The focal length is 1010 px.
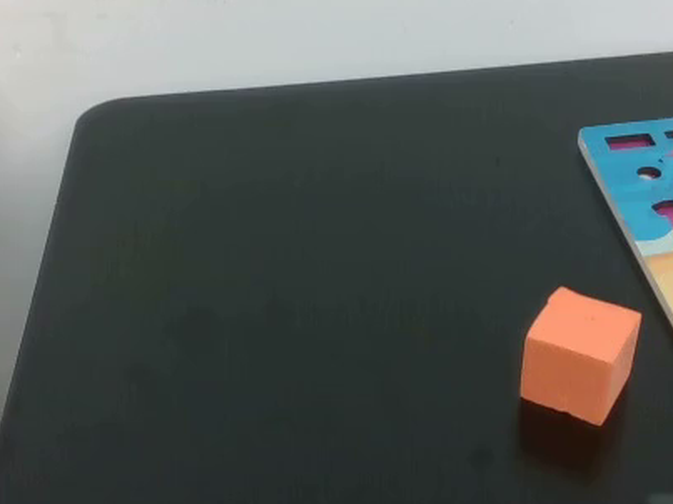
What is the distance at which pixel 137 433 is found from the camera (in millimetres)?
433

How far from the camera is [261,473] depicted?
0.41m

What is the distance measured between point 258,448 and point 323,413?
0.110ft

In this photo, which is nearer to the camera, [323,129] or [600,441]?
[600,441]

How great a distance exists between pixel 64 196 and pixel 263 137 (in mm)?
128

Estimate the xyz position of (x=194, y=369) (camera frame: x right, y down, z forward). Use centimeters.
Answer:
(-6.6, 5.4, 46.5)

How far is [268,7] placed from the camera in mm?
688

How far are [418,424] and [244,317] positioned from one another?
4.37 inches

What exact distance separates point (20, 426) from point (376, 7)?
1.263 feet

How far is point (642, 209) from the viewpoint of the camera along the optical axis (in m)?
0.55

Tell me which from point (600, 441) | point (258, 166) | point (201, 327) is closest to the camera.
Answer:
point (600, 441)

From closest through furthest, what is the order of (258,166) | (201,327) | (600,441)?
(600,441) → (201,327) → (258,166)

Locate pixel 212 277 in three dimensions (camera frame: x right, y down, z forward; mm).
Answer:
(-64, 13, 524)

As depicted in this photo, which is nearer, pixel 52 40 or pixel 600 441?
pixel 600 441

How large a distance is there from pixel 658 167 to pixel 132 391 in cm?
32.2

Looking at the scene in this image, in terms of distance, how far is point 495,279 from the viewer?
511mm

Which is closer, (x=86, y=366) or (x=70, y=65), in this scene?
(x=86, y=366)

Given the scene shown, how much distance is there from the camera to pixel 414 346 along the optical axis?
0.47 meters

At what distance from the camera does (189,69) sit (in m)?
0.71

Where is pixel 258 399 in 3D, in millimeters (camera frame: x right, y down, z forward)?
(-35, 66, 447)

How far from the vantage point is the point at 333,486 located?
0.40m

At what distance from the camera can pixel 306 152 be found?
626 mm

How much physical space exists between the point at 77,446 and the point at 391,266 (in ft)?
0.61
